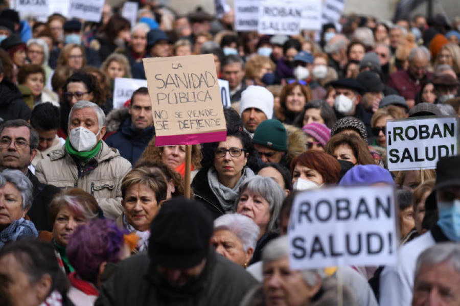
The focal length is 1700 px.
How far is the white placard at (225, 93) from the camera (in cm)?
1907.8
